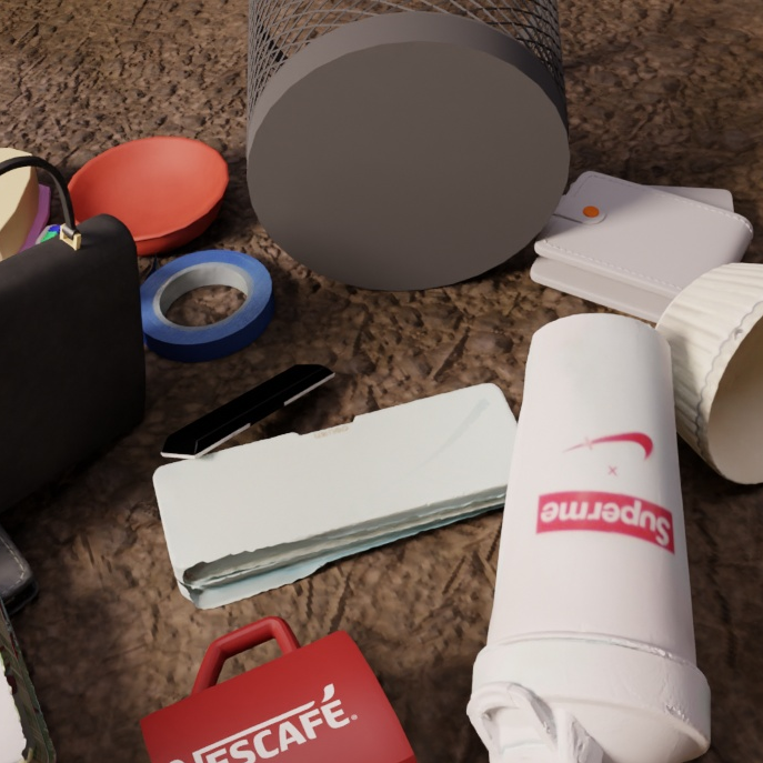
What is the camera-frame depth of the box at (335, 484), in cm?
54.5
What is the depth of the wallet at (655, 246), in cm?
65.0
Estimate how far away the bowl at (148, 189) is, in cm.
74.8
